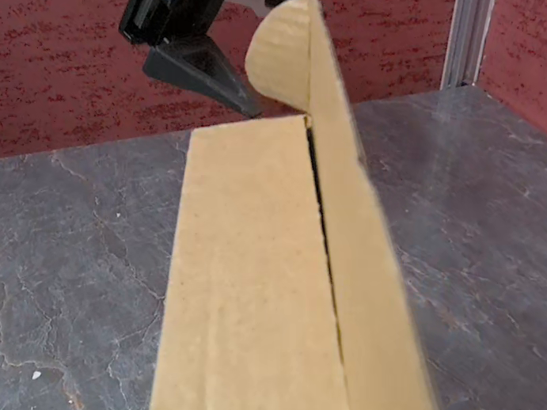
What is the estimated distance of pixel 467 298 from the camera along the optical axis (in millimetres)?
427

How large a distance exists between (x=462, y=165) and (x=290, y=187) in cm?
49.0

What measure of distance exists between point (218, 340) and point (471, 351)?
325mm

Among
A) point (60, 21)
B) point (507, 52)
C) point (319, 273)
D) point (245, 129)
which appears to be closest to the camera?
point (319, 273)

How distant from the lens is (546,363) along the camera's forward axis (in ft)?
1.23

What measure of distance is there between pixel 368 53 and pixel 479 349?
19.00 inches

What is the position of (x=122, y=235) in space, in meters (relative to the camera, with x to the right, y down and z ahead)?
(-0.144, 0.028, 0.496)

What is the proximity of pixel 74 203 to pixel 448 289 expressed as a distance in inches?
14.50

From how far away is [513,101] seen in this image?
29.02 inches

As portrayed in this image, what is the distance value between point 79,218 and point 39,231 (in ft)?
0.13

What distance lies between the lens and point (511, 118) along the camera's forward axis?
2.219 ft

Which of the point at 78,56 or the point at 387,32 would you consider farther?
the point at 387,32

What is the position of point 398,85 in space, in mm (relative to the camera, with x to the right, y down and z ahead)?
(179, -159, 805)

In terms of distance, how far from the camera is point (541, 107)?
68.5 cm

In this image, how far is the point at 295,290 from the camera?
11.1 centimetres

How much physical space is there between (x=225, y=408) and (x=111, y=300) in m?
0.36

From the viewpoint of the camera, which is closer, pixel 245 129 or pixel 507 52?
pixel 245 129

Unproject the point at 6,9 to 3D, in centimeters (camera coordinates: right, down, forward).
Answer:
(-30.4, -20.5, 61.0)

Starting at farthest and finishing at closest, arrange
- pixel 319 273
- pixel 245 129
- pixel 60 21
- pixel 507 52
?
1. pixel 507 52
2. pixel 60 21
3. pixel 245 129
4. pixel 319 273

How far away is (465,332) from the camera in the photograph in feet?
1.30

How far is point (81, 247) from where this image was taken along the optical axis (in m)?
0.48

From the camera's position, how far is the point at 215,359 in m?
0.10
